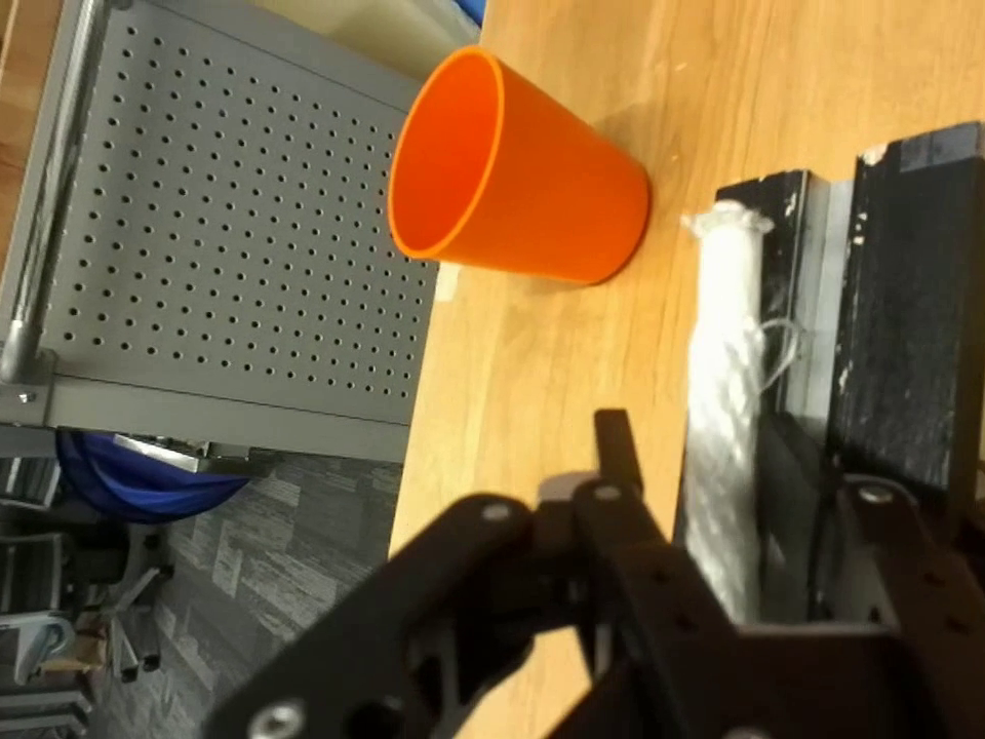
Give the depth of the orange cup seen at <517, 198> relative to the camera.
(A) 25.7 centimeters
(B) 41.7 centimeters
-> (A) 25.7 centimeters
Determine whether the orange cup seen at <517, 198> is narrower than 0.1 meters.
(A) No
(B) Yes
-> (B) Yes
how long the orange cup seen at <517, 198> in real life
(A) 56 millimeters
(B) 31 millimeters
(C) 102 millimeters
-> (C) 102 millimeters
